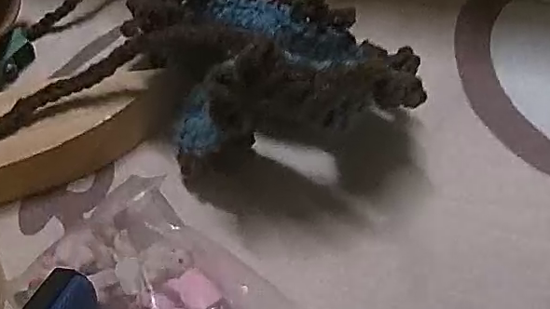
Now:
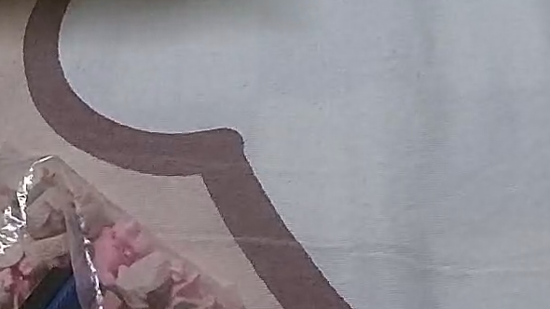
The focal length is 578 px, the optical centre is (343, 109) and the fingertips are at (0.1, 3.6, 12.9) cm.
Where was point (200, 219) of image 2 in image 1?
out of view
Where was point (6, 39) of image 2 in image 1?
[432, 52]
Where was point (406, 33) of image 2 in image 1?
out of view
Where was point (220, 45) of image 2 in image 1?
out of view
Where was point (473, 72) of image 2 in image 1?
out of view
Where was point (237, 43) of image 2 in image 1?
out of view
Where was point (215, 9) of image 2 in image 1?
out of view
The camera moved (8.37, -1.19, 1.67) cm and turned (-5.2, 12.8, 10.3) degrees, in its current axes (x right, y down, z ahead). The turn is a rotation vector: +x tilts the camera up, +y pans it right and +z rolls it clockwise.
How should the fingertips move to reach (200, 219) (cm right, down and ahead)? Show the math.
Match in image 1: out of view, so can't triangulate
Depth by eye ≈ 12.1 cm
Right of the camera = (x − centre x) × depth / focal length = (200 − 343) × 12.1 / 578 = -3.0 cm
Down from the camera = (y − centre y) × depth / focal length = (219 − 109) × 12.1 / 578 = 2.3 cm
From the fingertips = (right, down, depth) − fingertips = (-3.0, 2.3, 12.1) − (0.1, 3.6, 12.9) = (-3.1, -1.3, -0.8) cm
Would the fingertips close on that exact spot? maybe
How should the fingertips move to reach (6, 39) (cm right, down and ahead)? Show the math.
Match in image 1: (432, 52)
Lens distortion: too large to triangulate
Depth by eye ≈ 14.9 cm
Right of the camera ≈ -10.0 cm
Down from the camera ≈ -2.1 cm
From the fingertips = (right, down, depth) − fingertips = (-10.0, -2.1, 14.9) − (0.1, 3.6, 12.9) = (-10.1, -5.7, 2.0) cm
Would the fingertips close on that exact spot? no
